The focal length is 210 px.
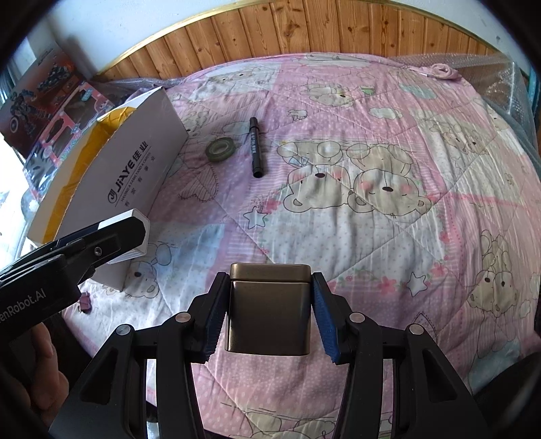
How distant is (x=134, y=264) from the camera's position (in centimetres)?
23.6

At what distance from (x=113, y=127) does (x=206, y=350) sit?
0.496m

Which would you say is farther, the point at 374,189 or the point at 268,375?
the point at 374,189

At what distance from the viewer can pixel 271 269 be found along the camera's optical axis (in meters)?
0.113

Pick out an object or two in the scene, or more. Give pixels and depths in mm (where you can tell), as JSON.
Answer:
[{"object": "small pink binder clip", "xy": [85, 302]}, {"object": "bronze metal tin", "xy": [269, 314], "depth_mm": 103}]

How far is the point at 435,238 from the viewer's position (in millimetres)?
176

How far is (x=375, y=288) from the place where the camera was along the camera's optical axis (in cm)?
17.1

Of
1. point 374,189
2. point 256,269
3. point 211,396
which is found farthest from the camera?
point 374,189

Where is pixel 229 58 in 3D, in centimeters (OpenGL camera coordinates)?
(-12.6, 53.8, -51.4)

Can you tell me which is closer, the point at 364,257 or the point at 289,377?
the point at 289,377

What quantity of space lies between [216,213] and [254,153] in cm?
9.9

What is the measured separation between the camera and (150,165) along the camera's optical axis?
0.271 m

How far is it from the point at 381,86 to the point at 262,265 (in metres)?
0.476

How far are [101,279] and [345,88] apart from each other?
0.536m

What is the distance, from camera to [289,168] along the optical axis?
26.3cm

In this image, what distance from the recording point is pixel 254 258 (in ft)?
0.696

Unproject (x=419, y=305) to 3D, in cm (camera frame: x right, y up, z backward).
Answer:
(14.6, -7.9, -15.1)

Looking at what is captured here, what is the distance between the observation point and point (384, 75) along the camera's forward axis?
1.229 ft
